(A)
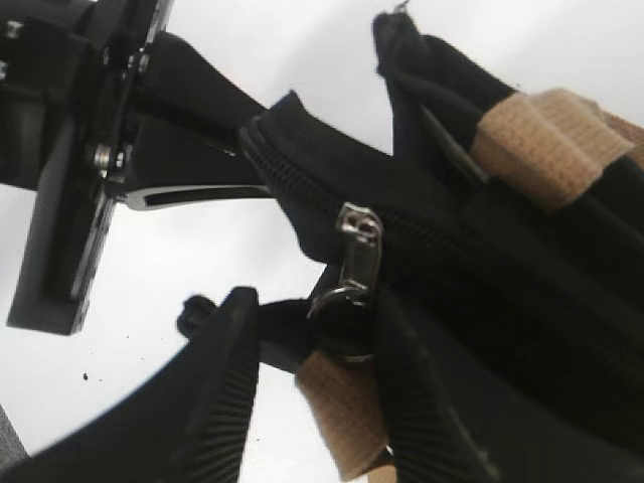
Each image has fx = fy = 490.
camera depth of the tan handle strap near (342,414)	11 cm
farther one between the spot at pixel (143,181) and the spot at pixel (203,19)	the spot at pixel (203,19)
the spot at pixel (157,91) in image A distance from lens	16 cm
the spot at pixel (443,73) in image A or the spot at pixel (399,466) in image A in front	the spot at pixel (399,466) in image A
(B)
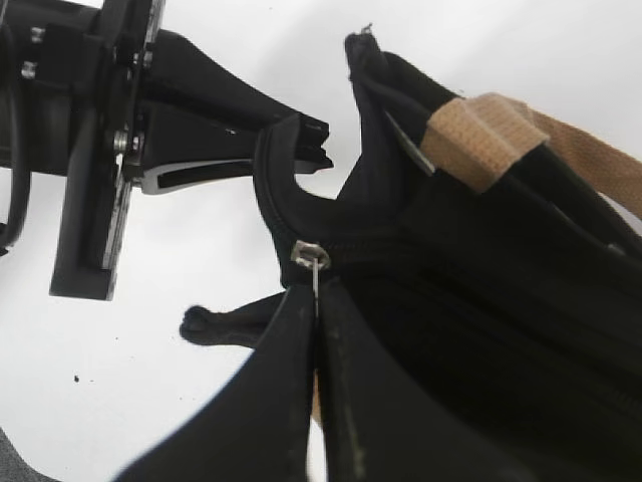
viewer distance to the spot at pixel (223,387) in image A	8 cm
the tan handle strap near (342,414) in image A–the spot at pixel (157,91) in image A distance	11 cm
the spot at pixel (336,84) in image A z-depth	33 cm
